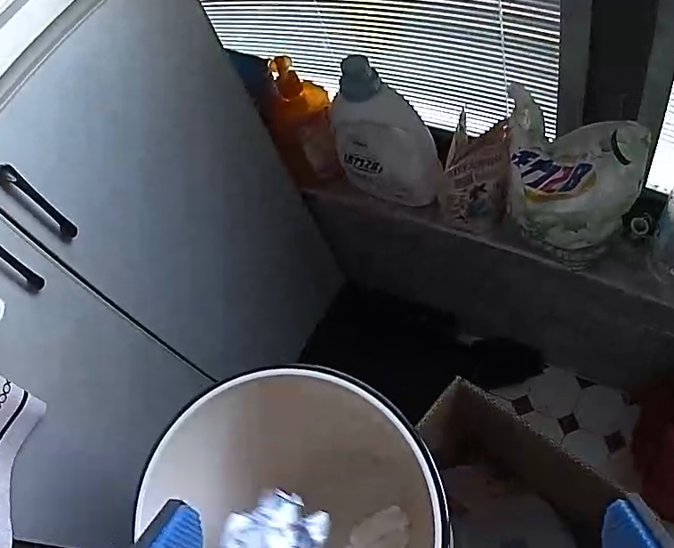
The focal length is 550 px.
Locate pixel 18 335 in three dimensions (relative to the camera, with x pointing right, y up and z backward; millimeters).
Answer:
(-342, -54, -511)

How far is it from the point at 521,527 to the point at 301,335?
542mm

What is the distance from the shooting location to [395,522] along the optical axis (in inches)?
19.35

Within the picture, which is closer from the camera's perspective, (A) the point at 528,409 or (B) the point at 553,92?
(B) the point at 553,92

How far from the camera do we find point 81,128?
1.684 ft

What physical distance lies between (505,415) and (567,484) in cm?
13.9

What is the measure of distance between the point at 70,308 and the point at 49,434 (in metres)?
0.157

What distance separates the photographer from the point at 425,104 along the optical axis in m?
0.776

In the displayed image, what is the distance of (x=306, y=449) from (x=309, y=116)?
0.497 meters

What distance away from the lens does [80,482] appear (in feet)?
2.084

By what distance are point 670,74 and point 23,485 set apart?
2.906ft

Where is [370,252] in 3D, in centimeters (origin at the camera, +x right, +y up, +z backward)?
(5.9, 3.9, -98.5)

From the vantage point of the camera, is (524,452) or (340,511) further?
(524,452)

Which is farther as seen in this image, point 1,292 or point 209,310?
point 209,310

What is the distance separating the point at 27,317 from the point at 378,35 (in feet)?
1.843

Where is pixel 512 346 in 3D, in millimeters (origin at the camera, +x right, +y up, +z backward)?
(348, -141, -1042)

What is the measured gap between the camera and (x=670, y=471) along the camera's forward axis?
708mm

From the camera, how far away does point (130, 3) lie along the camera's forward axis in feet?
1.648

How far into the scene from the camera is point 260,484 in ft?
1.610

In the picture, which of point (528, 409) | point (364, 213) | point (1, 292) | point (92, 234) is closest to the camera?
point (1, 292)

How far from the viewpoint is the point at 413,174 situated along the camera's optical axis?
0.772 meters

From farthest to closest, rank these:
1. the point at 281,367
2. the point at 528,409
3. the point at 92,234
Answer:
the point at 528,409 > the point at 92,234 > the point at 281,367

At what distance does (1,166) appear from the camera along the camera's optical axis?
17.22 inches
